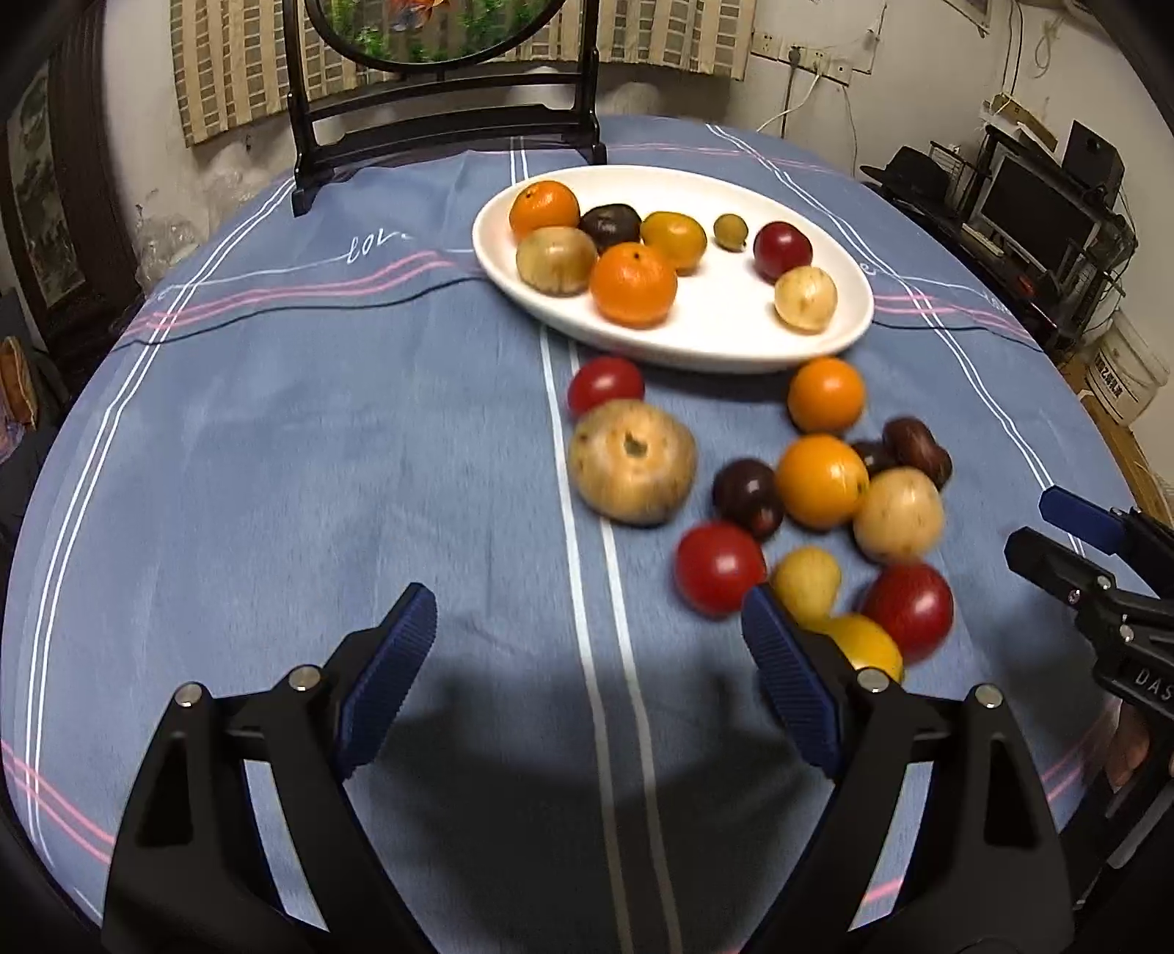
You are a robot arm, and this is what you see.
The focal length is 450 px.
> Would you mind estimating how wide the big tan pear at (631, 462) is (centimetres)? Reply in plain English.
The physical width of the big tan pear at (631, 462) comes out to 4.5 centimetres.
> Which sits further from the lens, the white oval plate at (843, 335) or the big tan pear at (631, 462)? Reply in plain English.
Of the big tan pear at (631, 462) and the white oval plate at (843, 335), the one with the larger depth is the white oval plate.
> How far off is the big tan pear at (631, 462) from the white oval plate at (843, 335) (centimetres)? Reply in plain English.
The Euclidean distance from the white oval plate at (843, 335) to the big tan pear at (631, 462) measures 14.2 centimetres.
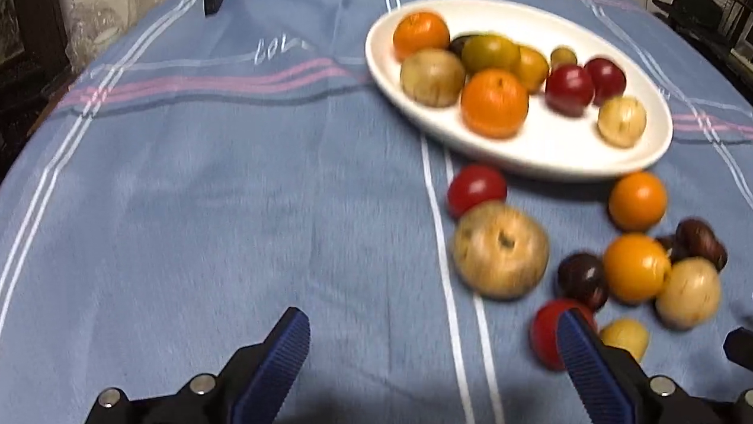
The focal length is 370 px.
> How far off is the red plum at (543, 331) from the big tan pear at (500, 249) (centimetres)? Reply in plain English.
The Euclidean distance from the big tan pear at (500, 249) to the red plum at (543, 331) measures 4.0 centimetres.
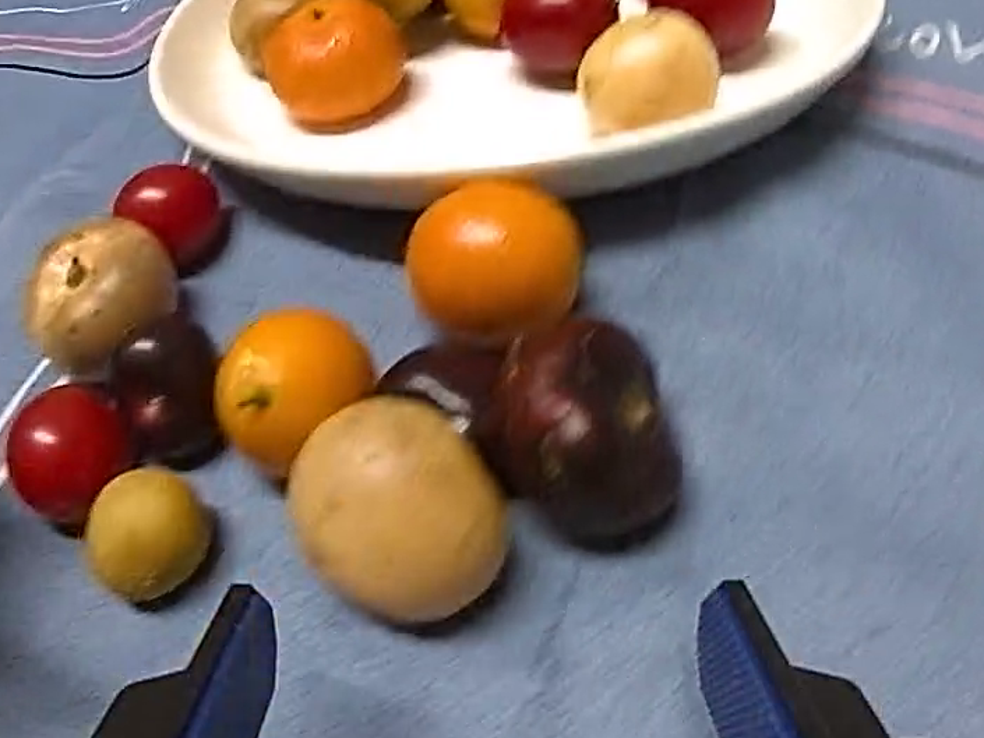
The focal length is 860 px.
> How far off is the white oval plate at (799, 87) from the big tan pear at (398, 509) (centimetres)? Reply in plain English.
The Euclidean distance from the big tan pear at (398, 509) to the white oval plate at (799, 87) measures 14.5 centimetres.
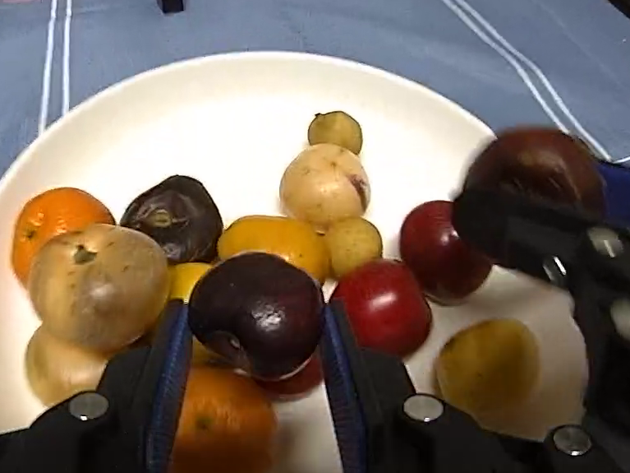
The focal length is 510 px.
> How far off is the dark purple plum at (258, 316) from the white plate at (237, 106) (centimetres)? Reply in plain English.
The Euclidean distance from the white plate at (237, 106) to the dark purple plum at (258, 316) measures 17.1 centimetres.
